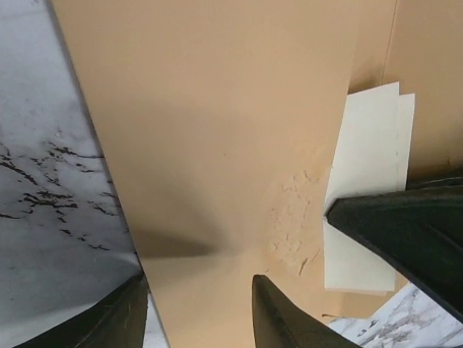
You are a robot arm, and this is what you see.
fingertips → the kraft-brown paper envelope located at [213, 82] (millimeters): 71
